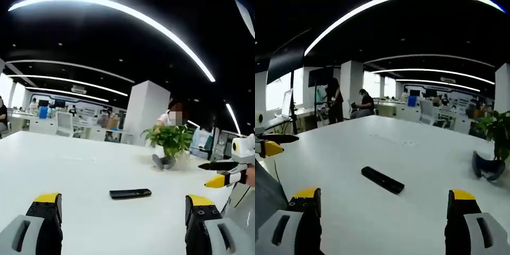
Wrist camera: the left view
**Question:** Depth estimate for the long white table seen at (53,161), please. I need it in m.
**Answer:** I'd say 0.437 m.

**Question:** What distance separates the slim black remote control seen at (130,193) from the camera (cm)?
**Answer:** That's 33.1 cm.

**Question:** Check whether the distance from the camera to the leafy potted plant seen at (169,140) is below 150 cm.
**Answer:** Yes.

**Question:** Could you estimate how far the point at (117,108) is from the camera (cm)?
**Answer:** Its depth is about 475.5 cm.

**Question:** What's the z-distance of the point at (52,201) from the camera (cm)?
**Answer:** 7.0 cm or so.

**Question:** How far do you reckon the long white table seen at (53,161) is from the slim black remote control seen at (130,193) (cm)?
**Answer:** Close to 37.3 cm.

